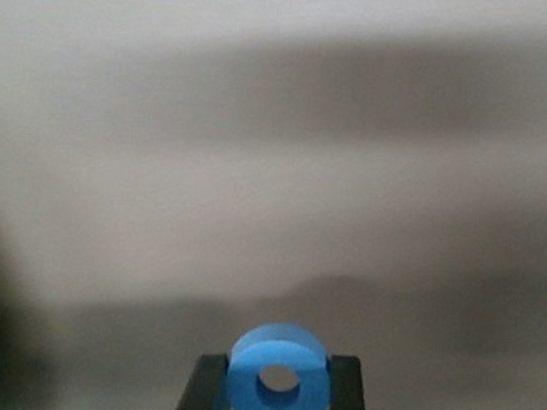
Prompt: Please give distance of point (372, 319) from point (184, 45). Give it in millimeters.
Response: 102 mm.

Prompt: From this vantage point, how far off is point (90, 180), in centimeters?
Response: 20.2 cm.

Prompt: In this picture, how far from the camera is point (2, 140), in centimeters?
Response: 20.1 cm.

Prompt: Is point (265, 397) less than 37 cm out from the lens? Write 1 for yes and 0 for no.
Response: 1

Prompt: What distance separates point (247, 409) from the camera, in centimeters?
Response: 15.6 cm.

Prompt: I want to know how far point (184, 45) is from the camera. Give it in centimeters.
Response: 18.6 cm.

